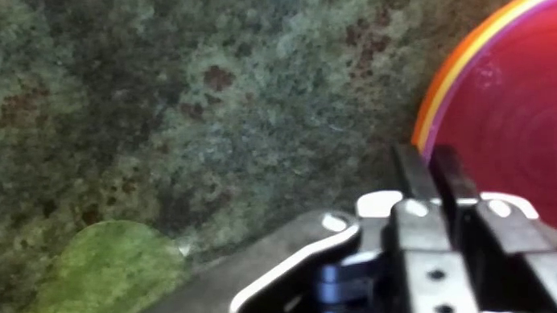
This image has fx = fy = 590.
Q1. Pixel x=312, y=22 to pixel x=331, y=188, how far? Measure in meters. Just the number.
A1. 0.065

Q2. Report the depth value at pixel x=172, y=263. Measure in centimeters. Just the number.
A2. 24.4

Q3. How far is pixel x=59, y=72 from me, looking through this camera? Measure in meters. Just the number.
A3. 0.222

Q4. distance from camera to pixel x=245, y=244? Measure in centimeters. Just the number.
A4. 24.0

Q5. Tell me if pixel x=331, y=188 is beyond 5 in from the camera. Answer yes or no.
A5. Yes.

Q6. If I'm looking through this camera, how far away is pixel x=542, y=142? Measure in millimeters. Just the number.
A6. 201

